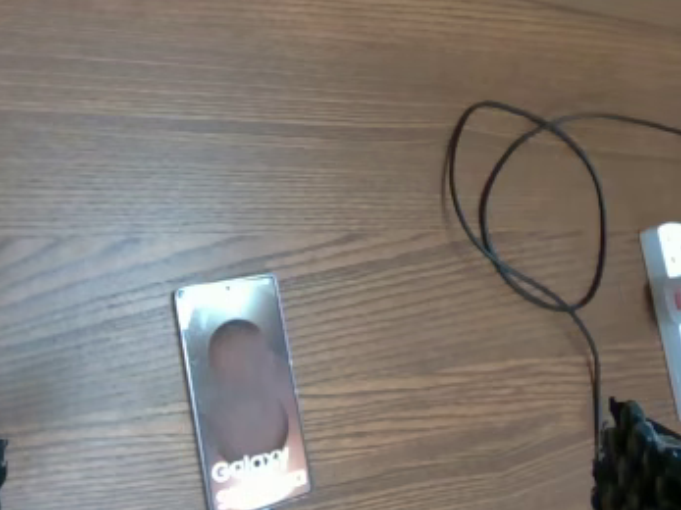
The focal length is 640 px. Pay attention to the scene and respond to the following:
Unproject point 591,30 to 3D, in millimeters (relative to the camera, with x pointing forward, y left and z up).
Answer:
(738, -290, 261)

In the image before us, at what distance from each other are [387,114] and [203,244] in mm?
214

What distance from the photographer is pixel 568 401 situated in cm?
62.2

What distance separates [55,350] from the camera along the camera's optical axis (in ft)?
1.349

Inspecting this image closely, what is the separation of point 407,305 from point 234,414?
0.178 metres

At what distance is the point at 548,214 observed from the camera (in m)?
0.651

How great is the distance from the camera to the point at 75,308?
421mm

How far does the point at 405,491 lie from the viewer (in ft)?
1.709

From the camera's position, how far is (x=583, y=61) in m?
0.722

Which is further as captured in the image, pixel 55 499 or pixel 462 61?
pixel 462 61

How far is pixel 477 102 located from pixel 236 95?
0.254 m

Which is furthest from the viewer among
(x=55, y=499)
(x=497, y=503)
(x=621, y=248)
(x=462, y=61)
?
(x=621, y=248)

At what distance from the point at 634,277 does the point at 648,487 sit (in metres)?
0.667

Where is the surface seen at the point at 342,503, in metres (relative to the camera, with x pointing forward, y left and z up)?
(0.493, -0.001, -0.187)

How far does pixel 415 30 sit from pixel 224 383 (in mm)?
376

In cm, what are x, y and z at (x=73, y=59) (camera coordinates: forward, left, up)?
(44.6, 19.4, 14.2)

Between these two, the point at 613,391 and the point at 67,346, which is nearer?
the point at 67,346

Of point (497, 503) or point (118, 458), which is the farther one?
point (497, 503)

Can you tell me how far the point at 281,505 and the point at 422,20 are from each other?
452mm

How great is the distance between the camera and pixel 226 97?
0.501 meters

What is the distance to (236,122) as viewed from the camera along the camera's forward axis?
50.1 cm

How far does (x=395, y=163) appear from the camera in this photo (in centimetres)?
57.0

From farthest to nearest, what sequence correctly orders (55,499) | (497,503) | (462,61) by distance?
(462,61), (497,503), (55,499)
